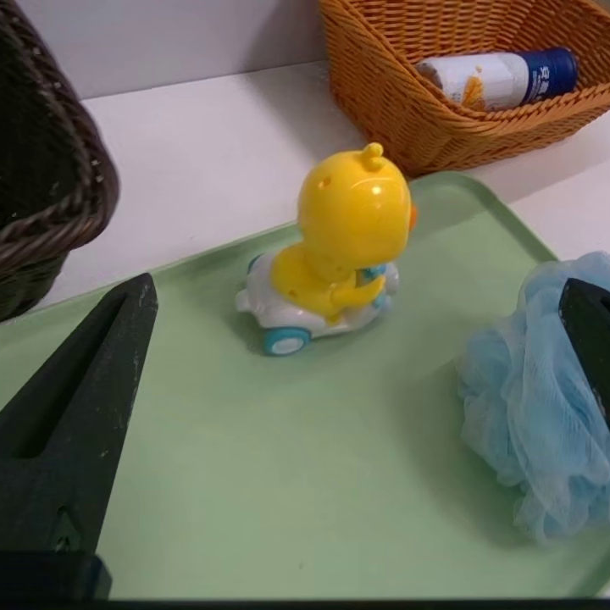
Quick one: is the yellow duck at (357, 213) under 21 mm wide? no
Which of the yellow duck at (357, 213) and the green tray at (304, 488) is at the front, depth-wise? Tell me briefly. That would be the yellow duck.
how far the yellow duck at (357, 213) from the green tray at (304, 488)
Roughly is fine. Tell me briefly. Around 138 mm, point to point.
